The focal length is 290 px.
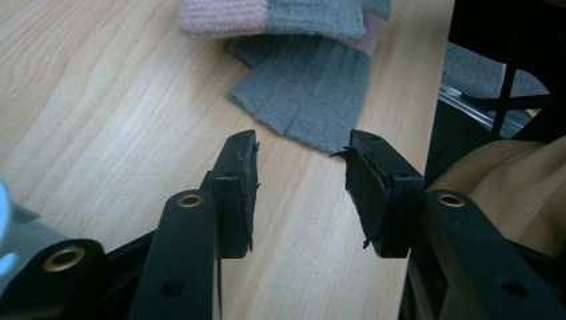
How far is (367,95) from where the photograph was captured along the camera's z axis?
0.24 m

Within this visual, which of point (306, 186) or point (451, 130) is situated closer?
point (306, 186)

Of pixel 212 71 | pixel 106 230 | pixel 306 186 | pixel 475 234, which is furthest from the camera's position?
pixel 212 71

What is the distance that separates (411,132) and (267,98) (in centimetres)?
11.8

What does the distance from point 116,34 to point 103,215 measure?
0.14 m

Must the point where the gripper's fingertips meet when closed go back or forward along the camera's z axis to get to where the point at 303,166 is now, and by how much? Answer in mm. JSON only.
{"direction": "forward", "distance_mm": 90}

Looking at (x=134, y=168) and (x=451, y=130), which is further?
(x=451, y=130)

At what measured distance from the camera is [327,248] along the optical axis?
17.7cm

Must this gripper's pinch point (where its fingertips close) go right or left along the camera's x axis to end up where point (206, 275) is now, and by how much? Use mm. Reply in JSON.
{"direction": "left", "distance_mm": 19}

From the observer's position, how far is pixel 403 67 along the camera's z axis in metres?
0.26

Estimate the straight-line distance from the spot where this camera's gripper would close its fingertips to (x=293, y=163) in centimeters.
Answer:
8.9

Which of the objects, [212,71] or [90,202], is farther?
[212,71]

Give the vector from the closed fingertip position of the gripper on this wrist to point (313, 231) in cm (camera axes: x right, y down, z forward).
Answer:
(1.4, 4.9, 7.2)

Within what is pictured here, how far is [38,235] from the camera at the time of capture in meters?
0.11

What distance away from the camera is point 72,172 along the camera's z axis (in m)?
0.16

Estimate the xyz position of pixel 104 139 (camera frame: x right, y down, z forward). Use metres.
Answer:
(-0.108, -0.013, 0.175)

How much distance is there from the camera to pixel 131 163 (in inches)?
6.77

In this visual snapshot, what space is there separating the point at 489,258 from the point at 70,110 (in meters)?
0.22

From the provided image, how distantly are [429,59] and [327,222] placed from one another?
0.20 m

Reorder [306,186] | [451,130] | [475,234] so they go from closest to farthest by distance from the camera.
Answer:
[475,234], [306,186], [451,130]

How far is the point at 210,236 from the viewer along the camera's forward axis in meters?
0.06

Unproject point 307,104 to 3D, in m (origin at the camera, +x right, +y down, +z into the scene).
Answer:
(0.018, -0.040, 0.211)

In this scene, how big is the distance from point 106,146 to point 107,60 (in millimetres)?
67

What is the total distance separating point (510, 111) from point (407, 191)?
1397mm

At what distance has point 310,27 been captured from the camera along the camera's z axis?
6.90 inches

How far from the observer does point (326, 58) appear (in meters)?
0.23

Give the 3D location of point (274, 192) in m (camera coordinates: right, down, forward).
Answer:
(-0.006, 0.021, 0.185)
